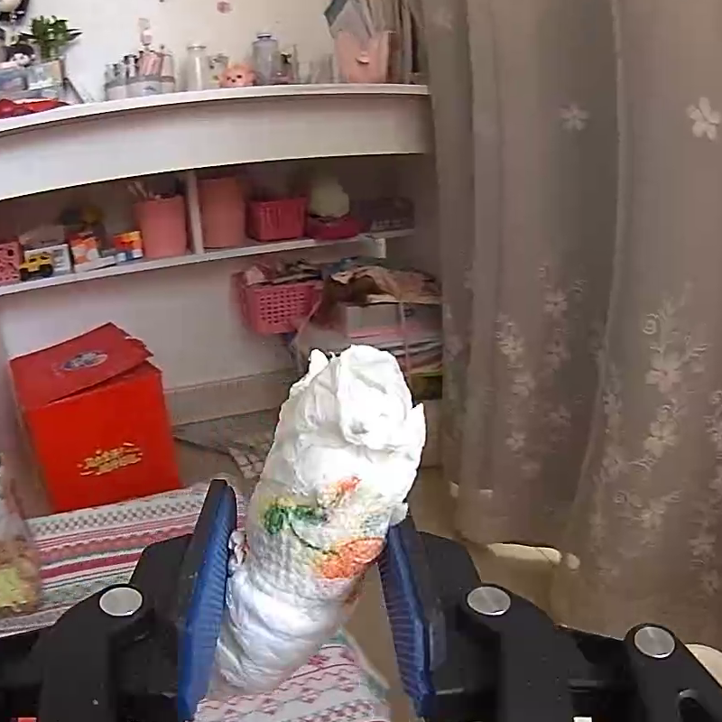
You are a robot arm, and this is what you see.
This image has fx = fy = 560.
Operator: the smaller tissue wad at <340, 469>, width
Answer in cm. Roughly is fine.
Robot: around 3 cm
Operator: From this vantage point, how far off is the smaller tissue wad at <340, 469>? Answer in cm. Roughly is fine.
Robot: around 9 cm
